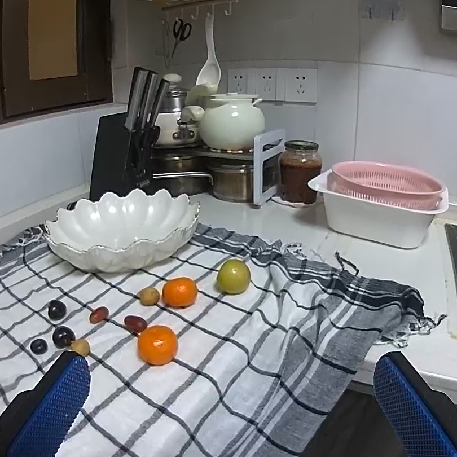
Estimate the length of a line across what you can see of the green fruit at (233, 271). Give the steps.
Actual size: about 4.8 cm
Opposite edges: (233, 259), (233, 294)
Apparent size = 294 - 259 = 35 px
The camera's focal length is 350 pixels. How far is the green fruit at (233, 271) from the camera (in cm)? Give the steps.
Distance = focal length * actual size / apparent size = 350 * 4.8 / 35 = 48.0 cm
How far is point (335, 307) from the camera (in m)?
0.45
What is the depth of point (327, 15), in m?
0.70
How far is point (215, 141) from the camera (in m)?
0.77
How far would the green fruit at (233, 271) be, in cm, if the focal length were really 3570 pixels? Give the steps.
Distance = focal length * actual size / apparent size = 3570 * 4.8 / 35 = 489.6 cm
